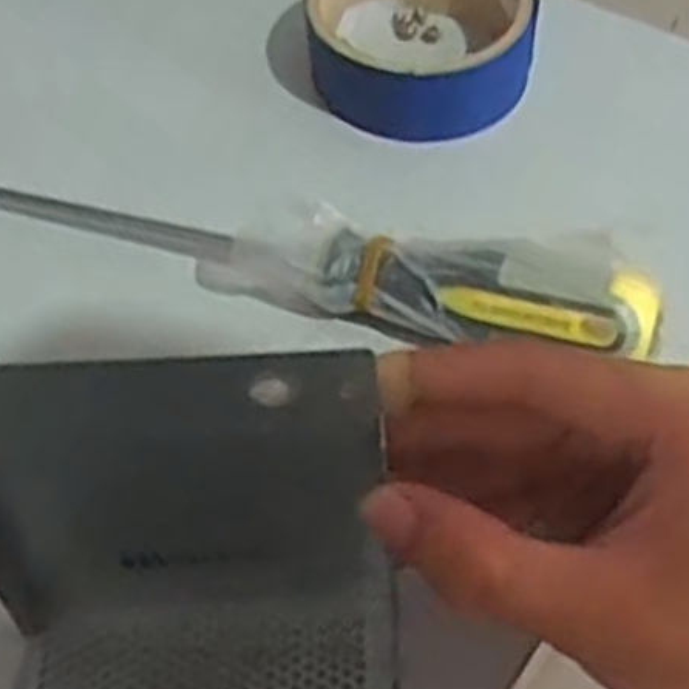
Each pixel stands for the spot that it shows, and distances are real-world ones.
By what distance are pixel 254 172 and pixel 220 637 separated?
0.237 meters

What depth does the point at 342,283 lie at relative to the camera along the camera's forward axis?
35.8cm

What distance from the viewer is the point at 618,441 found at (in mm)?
249

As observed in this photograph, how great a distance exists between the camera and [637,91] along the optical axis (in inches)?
18.11

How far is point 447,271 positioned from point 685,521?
0.412 ft

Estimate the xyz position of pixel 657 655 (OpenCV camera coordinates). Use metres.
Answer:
(0.070, 0.070, 0.245)

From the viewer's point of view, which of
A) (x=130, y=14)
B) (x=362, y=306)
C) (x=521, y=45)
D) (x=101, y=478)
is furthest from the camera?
(x=130, y=14)

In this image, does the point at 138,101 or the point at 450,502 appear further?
the point at 138,101

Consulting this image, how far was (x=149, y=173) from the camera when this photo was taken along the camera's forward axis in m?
0.512

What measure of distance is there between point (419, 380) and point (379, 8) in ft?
0.855

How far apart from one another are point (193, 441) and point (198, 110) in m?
0.261

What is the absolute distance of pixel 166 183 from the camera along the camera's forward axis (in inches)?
20.09

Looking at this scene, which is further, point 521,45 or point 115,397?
point 521,45

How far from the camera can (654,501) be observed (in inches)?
9.68

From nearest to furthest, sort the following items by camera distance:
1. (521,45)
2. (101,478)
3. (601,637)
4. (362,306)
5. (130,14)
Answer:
(601,637) < (101,478) < (362,306) < (521,45) < (130,14)

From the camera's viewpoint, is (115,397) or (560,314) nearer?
(115,397)

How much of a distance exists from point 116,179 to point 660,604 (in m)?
0.355

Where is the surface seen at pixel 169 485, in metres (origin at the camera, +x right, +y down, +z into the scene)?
(-0.043, 0.035, 0.274)

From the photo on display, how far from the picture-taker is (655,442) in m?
0.245

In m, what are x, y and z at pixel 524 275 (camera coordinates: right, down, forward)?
(0.056, -0.021, 0.338)

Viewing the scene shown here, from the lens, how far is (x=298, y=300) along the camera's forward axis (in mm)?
377

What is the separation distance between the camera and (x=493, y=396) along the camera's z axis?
0.252 metres

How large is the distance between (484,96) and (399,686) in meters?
0.224
